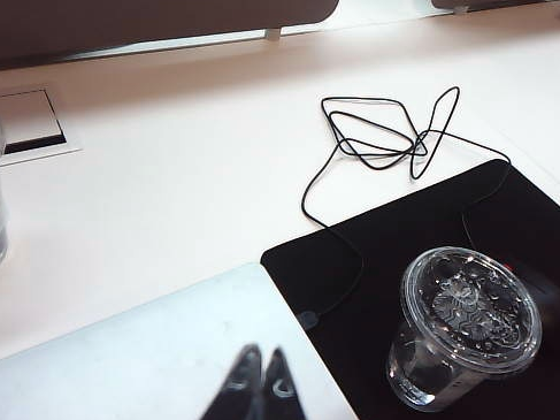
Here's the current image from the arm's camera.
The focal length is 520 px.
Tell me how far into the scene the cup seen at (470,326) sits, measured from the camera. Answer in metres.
approximately 0.345 m

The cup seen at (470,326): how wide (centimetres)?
approximately 11.1 cm

